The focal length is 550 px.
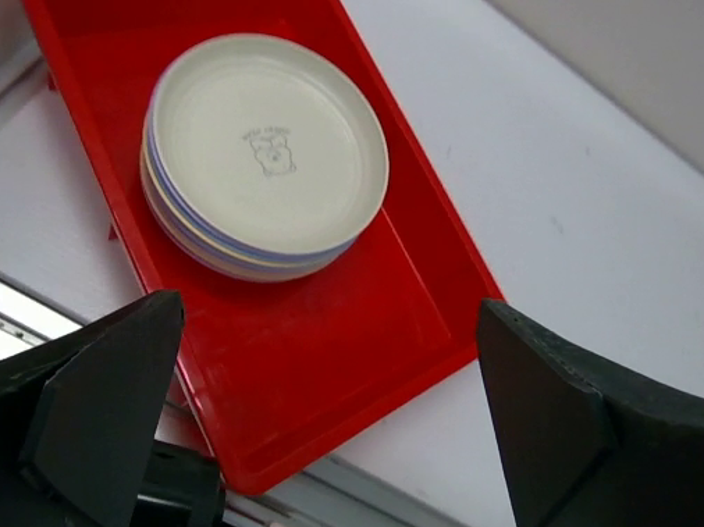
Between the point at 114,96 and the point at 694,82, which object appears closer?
the point at 114,96

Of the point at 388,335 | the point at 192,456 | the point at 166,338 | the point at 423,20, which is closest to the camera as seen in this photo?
the point at 166,338

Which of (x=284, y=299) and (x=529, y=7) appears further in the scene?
(x=529, y=7)

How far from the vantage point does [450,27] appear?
0.741 meters

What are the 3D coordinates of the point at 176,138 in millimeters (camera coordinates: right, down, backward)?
(-130, -93, -400)

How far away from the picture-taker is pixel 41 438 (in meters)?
0.084

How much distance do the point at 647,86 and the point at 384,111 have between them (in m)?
0.552

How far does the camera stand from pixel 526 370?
0.107m

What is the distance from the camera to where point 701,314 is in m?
0.772

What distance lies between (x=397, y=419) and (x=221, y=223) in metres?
0.239

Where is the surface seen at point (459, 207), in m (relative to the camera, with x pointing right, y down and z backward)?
(0.123, -0.064, -0.626)

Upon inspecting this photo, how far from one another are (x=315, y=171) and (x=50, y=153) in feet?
0.707

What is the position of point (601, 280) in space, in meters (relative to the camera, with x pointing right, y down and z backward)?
(0.318, 0.021, -0.697)

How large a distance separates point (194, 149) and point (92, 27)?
18.1 centimetres

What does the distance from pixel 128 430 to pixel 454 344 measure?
42.8cm

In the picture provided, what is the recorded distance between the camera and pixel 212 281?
45.8cm

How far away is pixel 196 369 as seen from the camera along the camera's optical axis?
1.185ft

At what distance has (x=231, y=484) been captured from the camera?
13.66 inches

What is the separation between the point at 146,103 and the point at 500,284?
409 mm

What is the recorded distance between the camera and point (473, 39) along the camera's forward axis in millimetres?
757

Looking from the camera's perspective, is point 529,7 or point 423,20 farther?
point 529,7

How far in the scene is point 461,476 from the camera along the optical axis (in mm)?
507

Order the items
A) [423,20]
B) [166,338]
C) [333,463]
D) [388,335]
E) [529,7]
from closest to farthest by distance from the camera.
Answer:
[166,338]
[333,463]
[388,335]
[423,20]
[529,7]
